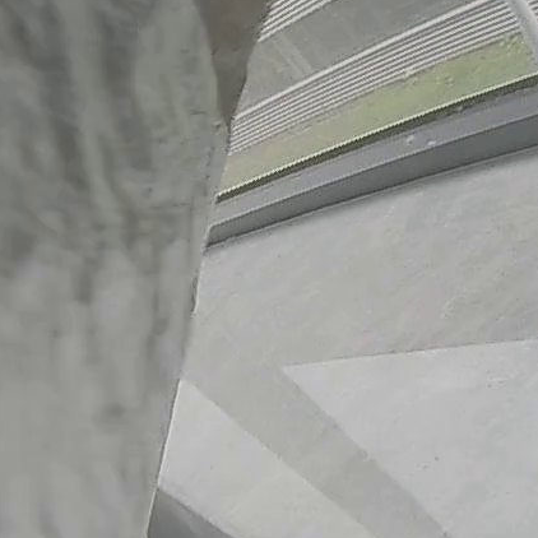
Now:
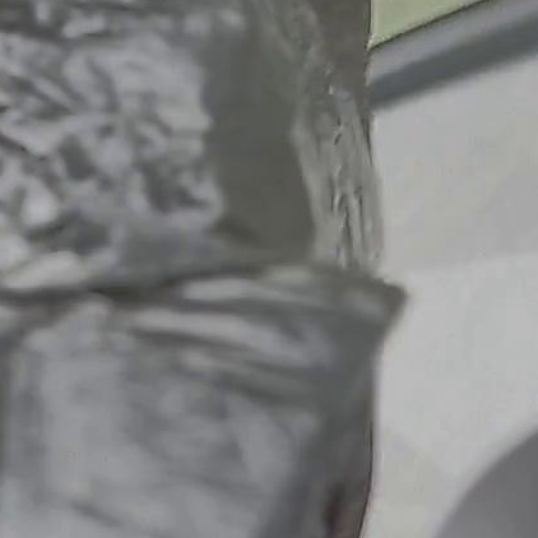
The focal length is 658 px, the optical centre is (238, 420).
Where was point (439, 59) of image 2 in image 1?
[512, 131]
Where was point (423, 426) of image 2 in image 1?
[477, 525]
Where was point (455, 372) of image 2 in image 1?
[516, 467]
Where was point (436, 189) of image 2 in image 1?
[505, 266]
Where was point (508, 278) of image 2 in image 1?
out of view
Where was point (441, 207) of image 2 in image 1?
[510, 286]
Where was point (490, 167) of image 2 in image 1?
out of view
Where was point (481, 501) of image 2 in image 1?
out of view
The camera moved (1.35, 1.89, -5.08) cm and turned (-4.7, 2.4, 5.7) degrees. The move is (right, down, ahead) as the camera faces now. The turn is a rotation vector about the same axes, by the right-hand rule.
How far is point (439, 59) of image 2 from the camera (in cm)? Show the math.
Match in image 1: (512, 131)
Lens distortion: too large to triangulate
Estimated depth ≈ 81.7 cm
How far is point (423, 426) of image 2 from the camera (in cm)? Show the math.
Match in image 1: (477, 525)
Lens distortion: too large to triangulate
Estimated depth ≈ 63.2 cm
